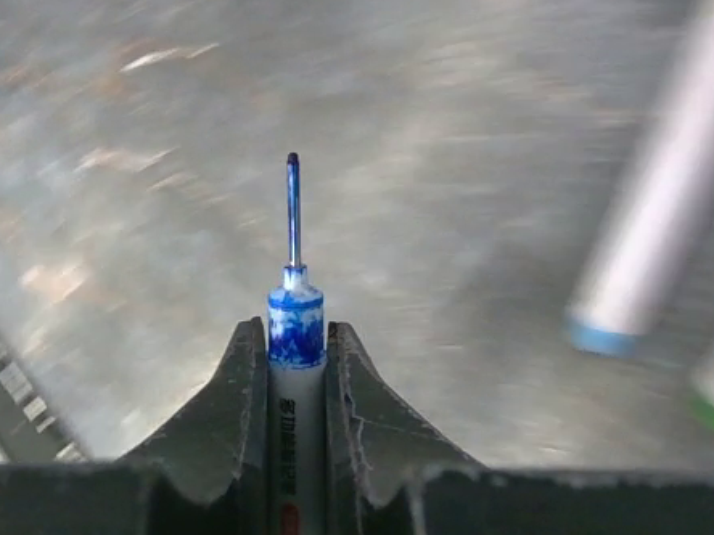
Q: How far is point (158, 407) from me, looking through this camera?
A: About 10.1 inches.
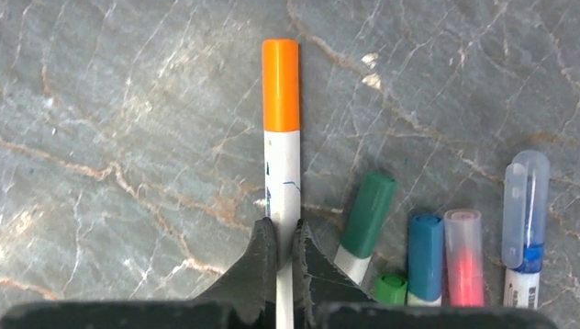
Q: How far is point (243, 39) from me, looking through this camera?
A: About 5.6 inches.
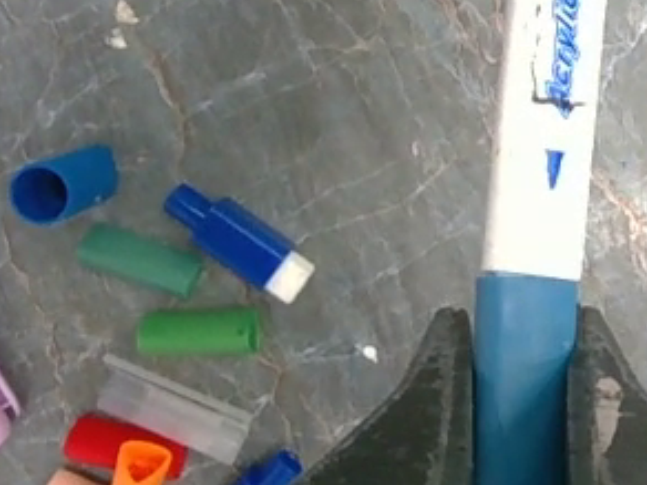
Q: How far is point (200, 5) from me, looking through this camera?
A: About 10.2 inches.
